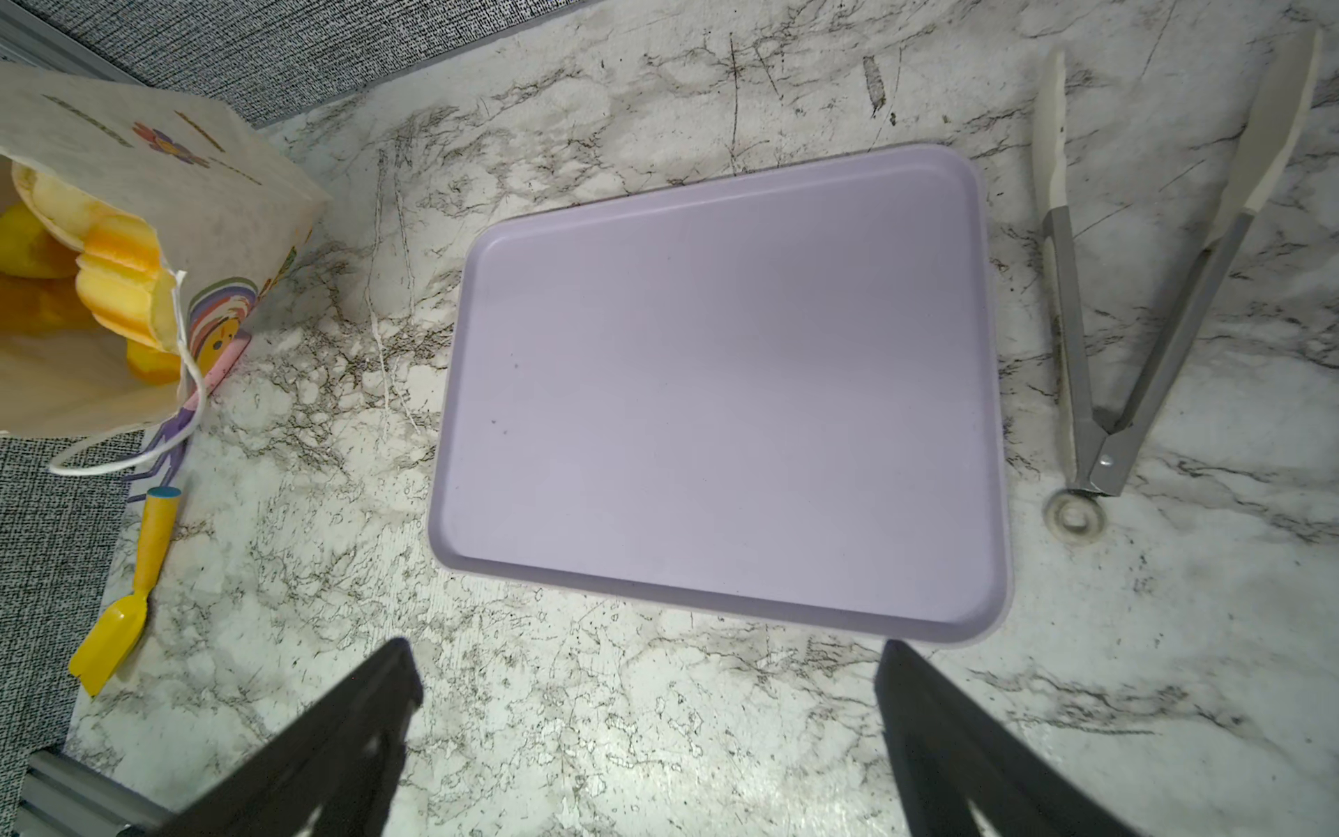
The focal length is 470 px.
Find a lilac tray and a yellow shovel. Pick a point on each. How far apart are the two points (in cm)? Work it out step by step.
Lilac tray: pixel (722, 413), depth ≈ 30.9 cm
Yellow shovel: pixel (114, 635), depth ≈ 48.3 cm
Difference in the image plane ≈ 63.9 cm
Depth difference = 48.3 - 30.9 = 17.4 cm
Straight-line distance = √(difference in the image plane² + depth difference²) = √(63.9² + 17.4²) = 66.2 cm
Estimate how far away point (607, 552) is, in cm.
32.0
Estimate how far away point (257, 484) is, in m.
0.470
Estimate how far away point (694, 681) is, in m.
0.286
